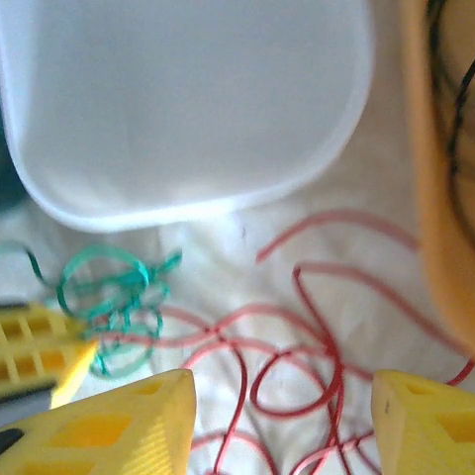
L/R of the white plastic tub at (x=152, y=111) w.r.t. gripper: Left.
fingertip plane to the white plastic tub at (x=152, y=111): 167 mm.
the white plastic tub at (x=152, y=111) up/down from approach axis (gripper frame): 43 mm up.
